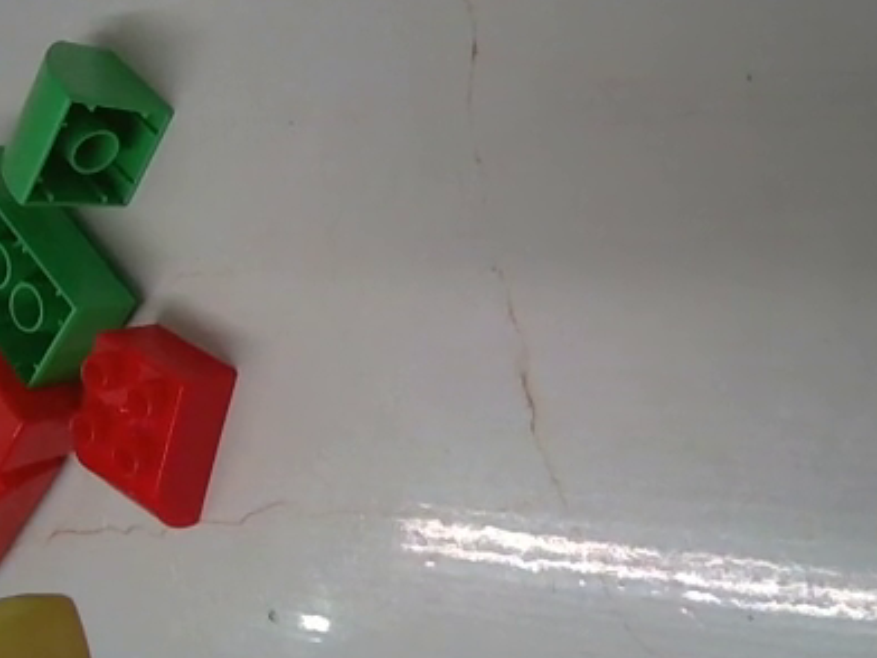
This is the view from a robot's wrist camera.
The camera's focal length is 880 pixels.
If you convert top-origin pixel y to y-up coordinates using y' = height - y, which has the larger y', the green lego at (92, 126) or the green brick at (27, 271)? The green lego
If I poke the green lego at (92, 126) on its right side, will it slide toward the centre of the photo? No
Which way should the wrist camera pan, left or right, to push the green brick at (27, 271) out of the image soonest? Right
Suppose a hand presses on the camera-view left side of the green lego at (92, 126) and shoves it sideways; will the green lego at (92, 126) go toward the gripper or away from the gripper? Toward the gripper
